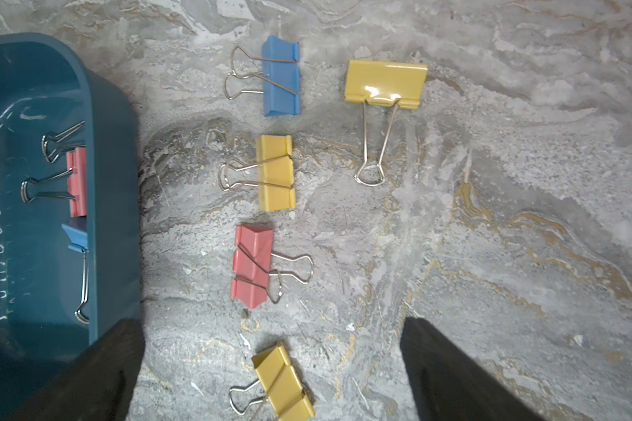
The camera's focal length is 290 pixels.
The distance separating the blue clip @ (280,88) from the fingertips is 0.153 m.
The lateral shift required before the jaws line up with the pink clip @ (76,157) is 0.157 m to the left.
The approach-axis offset between the TCP and the pink clip @ (76,157) is 0.141 m.
To point right at the yellow binder clip @ (380,83), I need to shift 0.071 m to the right and 0.051 m up.
